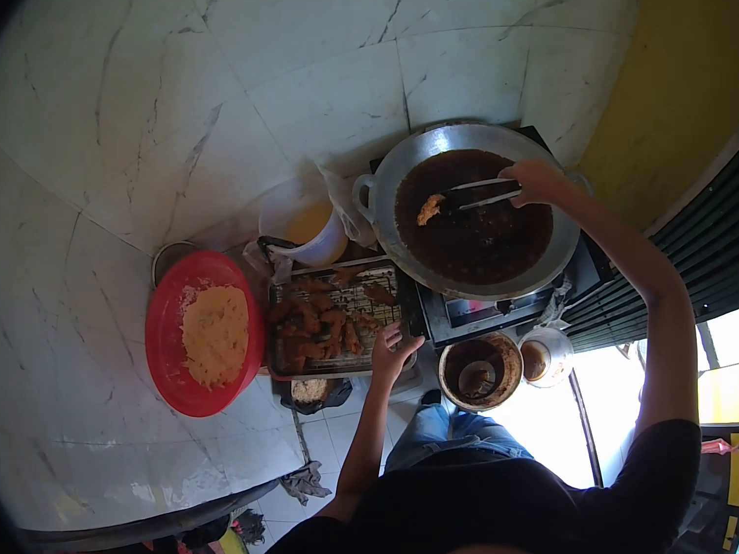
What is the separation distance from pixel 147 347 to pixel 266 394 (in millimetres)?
693

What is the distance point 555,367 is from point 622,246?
112.8cm

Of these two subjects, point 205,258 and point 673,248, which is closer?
point 673,248

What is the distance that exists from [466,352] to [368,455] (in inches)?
38.34

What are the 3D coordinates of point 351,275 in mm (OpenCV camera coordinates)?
(-46, -5, 772)

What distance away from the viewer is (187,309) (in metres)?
0.841

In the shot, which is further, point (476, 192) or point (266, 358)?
point (266, 358)

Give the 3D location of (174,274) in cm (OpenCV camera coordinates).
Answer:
(-57.6, -0.4, 75.2)

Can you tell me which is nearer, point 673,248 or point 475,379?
point 673,248

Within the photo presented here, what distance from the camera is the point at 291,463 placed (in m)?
1.210

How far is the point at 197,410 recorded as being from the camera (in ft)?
2.259

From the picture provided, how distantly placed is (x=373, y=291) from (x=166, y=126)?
0.618 meters

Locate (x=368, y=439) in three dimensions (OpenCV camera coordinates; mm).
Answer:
(-8, 263, 438)

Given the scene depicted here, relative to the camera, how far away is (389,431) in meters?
1.241

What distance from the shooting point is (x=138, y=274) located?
772mm

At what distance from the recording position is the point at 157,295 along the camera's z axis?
76.1cm

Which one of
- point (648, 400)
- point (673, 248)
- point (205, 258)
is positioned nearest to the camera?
point (648, 400)

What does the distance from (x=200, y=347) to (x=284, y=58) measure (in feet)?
2.749

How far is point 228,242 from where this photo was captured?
888 millimetres

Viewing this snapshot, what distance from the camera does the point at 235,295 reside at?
864 mm

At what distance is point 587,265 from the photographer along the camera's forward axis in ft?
1.739

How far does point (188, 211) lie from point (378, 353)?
64.2 cm

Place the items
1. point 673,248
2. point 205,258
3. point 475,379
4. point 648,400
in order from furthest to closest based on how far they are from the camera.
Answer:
point 475,379 > point 205,258 > point 673,248 > point 648,400
